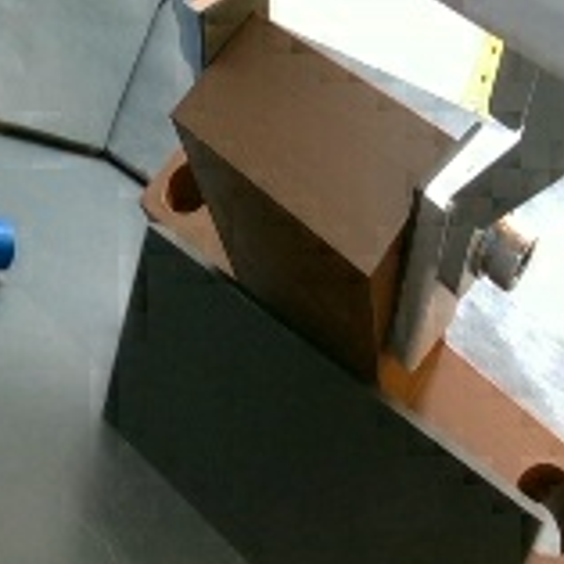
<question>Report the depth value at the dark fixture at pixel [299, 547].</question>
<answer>14.0 centimetres</answer>
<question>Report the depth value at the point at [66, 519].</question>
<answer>13.1 centimetres</answer>
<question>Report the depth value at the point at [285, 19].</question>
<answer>61.3 centimetres</answer>
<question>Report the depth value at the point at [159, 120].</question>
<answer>51.7 centimetres</answer>
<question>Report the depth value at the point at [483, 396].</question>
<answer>16.3 centimetres</answer>
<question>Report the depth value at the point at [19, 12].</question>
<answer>44.8 centimetres</answer>
